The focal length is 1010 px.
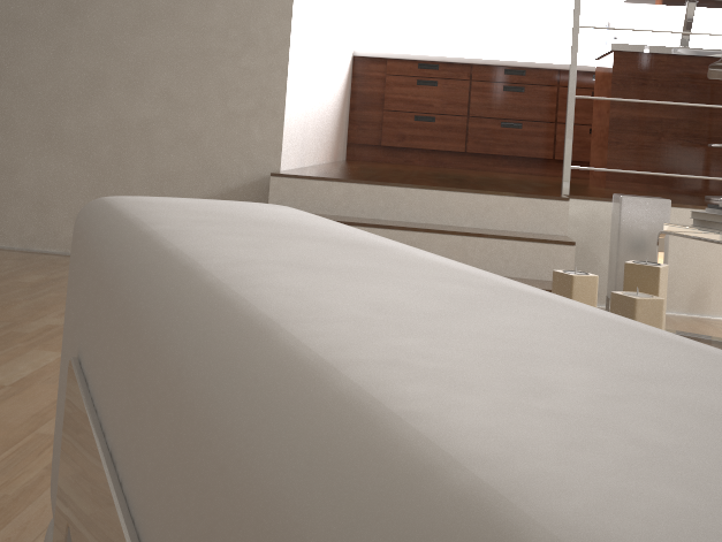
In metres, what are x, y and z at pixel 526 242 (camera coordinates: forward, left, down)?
(3.85, -0.62, -0.11)

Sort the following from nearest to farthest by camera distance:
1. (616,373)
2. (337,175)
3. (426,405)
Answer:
(426,405) → (616,373) → (337,175)

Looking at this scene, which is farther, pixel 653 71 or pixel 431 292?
pixel 653 71

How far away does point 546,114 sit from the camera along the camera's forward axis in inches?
282

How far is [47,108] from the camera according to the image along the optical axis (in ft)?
14.6

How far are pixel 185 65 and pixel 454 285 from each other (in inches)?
165

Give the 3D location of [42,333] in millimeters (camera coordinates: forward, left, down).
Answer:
(2918, 910, 177)

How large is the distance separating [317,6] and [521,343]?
197 inches

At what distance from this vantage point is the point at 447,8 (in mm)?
7746

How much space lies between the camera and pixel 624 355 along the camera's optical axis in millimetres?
262

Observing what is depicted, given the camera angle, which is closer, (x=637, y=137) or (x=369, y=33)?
(x=637, y=137)

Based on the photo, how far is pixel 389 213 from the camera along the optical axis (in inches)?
162

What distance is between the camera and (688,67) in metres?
5.43

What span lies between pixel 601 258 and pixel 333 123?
247 cm

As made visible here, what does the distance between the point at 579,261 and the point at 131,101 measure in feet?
6.75

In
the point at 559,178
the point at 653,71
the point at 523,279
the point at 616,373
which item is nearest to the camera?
the point at 616,373

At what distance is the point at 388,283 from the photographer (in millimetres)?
348

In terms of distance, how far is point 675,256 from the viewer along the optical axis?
431 cm

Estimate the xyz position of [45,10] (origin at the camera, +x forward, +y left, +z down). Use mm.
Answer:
(4386, 1432, -1161)

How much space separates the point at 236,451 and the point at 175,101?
431 cm

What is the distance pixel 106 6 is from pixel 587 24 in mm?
4459

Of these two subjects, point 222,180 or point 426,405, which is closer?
point 426,405

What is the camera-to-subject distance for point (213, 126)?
4.39m
